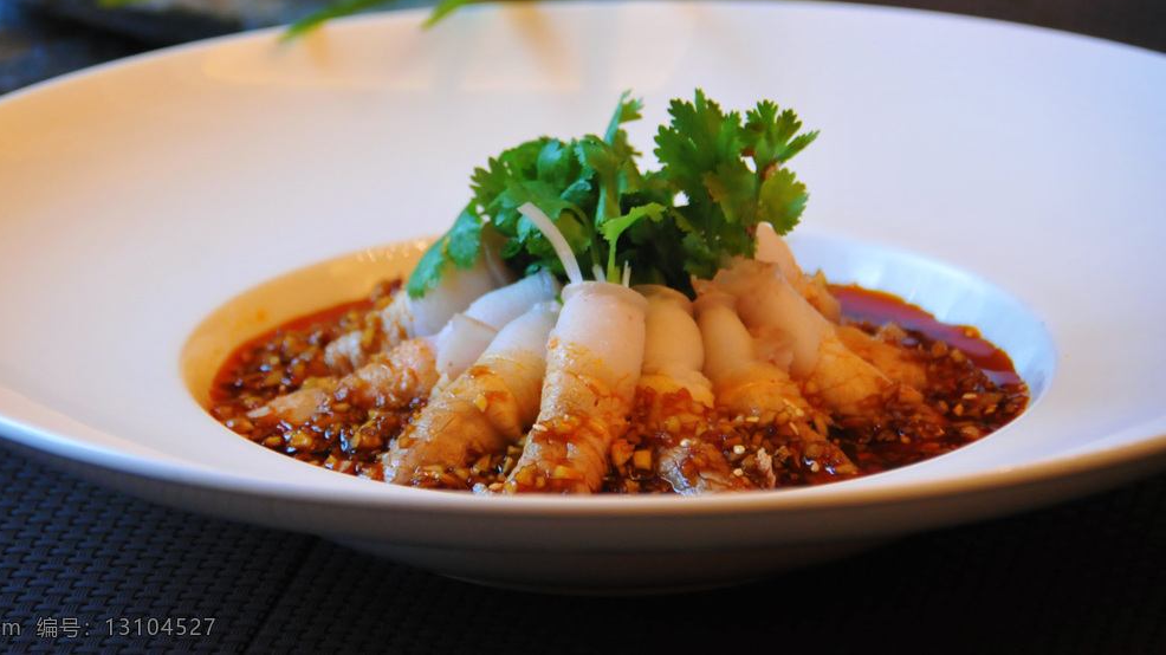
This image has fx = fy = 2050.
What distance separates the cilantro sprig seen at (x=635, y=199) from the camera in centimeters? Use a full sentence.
The camera's distance to the cilantro sprig seen at (x=635, y=199) comes out to 32.5 cm.
